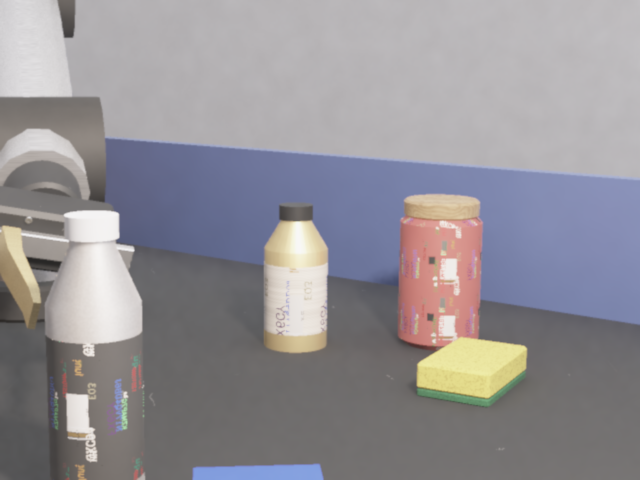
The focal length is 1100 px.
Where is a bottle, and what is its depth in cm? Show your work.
Pixel: (94, 357)
Edges: (46, 346), (142, 344)
Size in pixels = √((142 - 46)² + (346 - 344)²) = 96 px
Real size ≈ 5.3 cm
Depth = focal length · real size / size in pixels = 1100 · 5.3 / 96 = 60.7 cm
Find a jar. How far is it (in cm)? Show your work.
Pixel: (439, 270)
Edges: (399, 271), (480, 273)
Size in pixels = √((480 - 399)² + (273 - 271)²) = 81 px
Real size ≈ 7.1 cm
Depth = focal length · real size / size in pixels = 1100 · 7.1 / 81 = 96.4 cm
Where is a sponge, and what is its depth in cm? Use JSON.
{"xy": [471, 371], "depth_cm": 81.9}
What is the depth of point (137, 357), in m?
0.62
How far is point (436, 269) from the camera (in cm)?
95.3
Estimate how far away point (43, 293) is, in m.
1.05
